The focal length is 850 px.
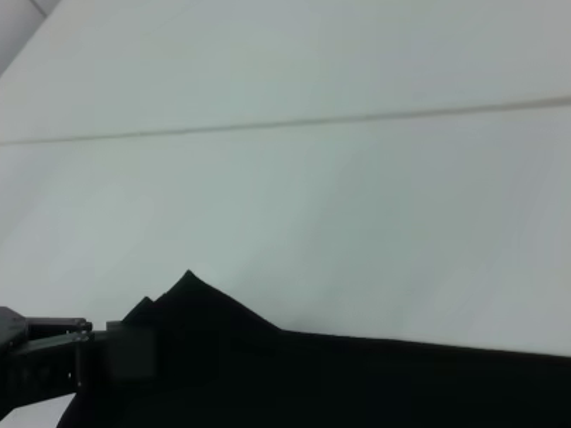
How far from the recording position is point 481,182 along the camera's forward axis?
373 millimetres

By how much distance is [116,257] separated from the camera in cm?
48.7

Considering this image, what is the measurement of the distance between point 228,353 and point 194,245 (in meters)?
0.096

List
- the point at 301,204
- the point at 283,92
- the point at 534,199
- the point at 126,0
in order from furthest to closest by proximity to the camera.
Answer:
the point at 126,0 > the point at 283,92 > the point at 301,204 > the point at 534,199

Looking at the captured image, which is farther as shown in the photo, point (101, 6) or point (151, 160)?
point (101, 6)

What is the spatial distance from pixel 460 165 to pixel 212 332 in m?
0.133

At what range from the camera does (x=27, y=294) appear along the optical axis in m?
0.514

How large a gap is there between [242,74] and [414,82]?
0.142 meters

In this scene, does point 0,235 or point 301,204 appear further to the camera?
point 0,235

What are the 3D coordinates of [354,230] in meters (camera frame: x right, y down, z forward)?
(0.031, 0.008, 0.395)

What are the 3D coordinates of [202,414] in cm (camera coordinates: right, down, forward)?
(-3.5, 8.4, 35.7)

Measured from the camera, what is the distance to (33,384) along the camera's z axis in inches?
12.05

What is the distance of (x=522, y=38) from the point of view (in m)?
0.424

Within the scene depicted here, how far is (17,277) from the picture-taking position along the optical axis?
1.751 feet

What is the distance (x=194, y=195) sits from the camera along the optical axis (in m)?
0.487

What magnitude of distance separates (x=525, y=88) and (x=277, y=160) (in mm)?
134

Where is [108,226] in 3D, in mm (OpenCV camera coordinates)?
(-108, 8, 515)

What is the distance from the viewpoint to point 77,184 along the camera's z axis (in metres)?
0.575

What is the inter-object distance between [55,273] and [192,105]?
142 mm

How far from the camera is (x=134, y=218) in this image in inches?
19.89

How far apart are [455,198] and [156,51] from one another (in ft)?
1.129

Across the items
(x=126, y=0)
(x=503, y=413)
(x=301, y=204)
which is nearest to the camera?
(x=503, y=413)

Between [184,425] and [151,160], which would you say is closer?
[184,425]
